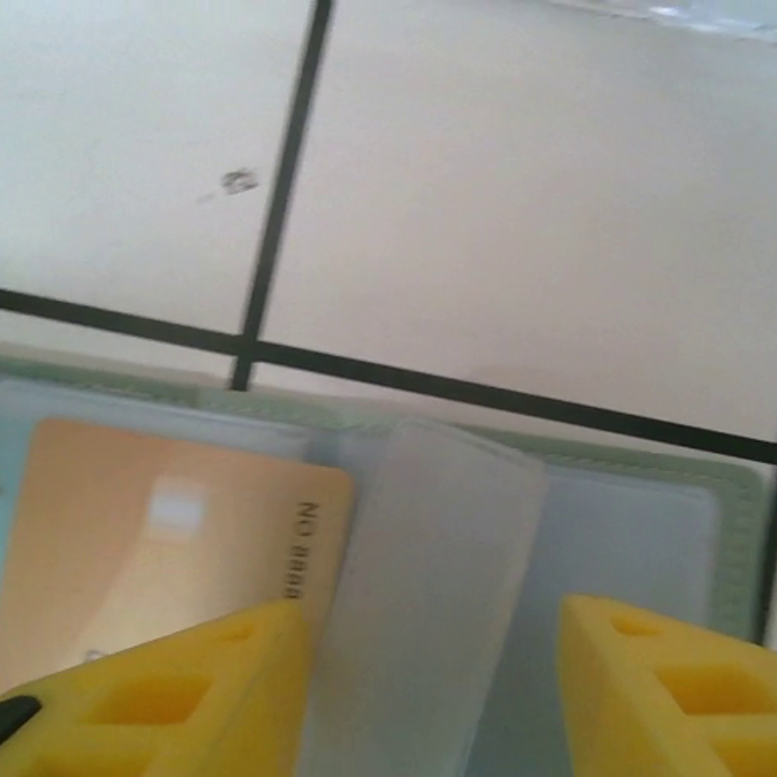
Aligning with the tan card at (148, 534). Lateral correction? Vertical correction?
That's 1.8 inches to the left and 0.2 inches up.

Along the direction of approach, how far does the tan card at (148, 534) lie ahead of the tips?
Around 0.6 inches to go.

